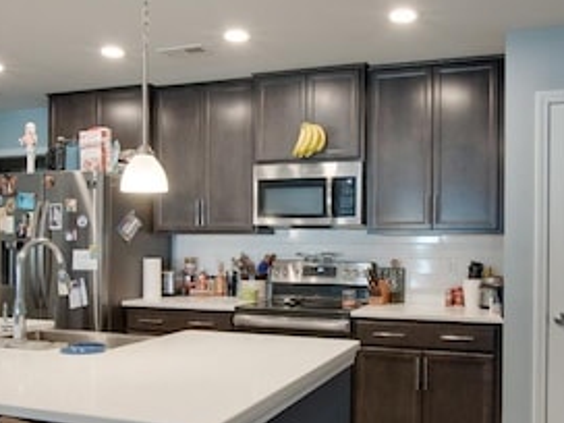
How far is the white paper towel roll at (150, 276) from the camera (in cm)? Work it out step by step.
Edges: (152, 257), (152, 300)
True span ≈ 31.1 cm
Span in pixels = 300 - 257 = 43 px
Focal length ≈ 630 px
Distance = focal length × true span / span in pixels = 630 × 31.1 / 43 = 455.7 cm
